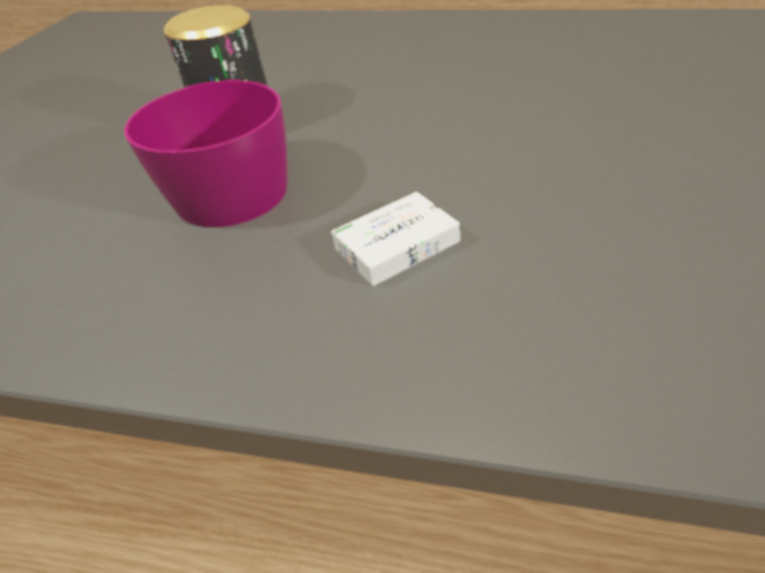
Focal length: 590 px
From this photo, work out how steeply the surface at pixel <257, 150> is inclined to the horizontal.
approx. 84 deg
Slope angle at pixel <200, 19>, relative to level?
approx. 0 deg
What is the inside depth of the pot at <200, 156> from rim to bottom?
approx. 7.3 centimetres
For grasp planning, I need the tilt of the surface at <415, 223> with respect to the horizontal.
approx. 0 deg
